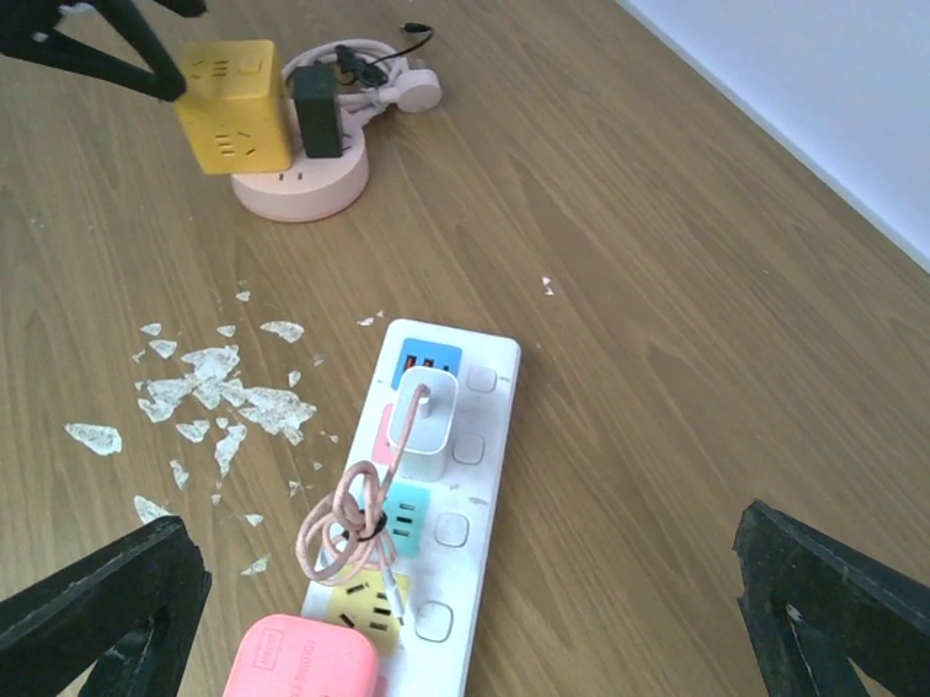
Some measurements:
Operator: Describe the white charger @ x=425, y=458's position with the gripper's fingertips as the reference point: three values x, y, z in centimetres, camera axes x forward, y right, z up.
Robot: [15.8, -1.9, -1.5]
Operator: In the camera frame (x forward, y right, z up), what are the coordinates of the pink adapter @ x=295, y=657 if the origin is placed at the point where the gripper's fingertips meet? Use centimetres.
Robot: [13.1, -6.9, -9.0]
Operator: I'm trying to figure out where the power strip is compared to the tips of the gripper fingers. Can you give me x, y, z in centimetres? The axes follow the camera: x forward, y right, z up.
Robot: [17.9, -1.3, -5.0]
